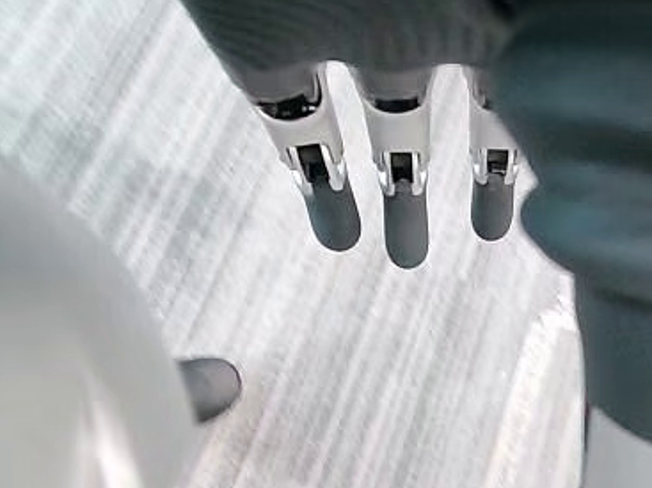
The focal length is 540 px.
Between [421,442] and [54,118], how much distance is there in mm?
478

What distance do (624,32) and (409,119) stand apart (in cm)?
10.5

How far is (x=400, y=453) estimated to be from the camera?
548 millimetres

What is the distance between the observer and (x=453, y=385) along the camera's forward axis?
58.0 centimetres

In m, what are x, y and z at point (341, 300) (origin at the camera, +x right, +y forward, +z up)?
(0.018, 0.583, -0.062)

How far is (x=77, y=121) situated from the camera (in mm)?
583

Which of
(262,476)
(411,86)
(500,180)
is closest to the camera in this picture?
(411,86)

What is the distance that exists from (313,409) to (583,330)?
1.662 feet

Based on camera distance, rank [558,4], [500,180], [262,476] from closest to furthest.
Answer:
[558,4]
[500,180]
[262,476]

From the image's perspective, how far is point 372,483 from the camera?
53.3 centimetres

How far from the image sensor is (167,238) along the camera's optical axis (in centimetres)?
56.6

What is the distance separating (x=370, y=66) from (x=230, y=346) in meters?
0.492

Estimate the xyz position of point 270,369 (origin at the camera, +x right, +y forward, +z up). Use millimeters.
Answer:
(-55, 548, -128)

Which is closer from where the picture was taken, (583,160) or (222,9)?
(583,160)

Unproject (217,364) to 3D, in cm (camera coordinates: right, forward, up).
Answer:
(-10.3, 53.3, -11.8)

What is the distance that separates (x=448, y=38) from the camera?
70 millimetres

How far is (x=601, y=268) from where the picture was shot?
5.6cm

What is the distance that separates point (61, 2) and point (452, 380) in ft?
1.779

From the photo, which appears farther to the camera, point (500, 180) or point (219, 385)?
point (219, 385)

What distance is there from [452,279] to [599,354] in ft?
1.857

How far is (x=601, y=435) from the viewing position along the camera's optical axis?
6.4 centimetres

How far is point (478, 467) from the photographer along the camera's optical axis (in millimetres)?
559

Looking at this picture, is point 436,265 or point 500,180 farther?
point 436,265
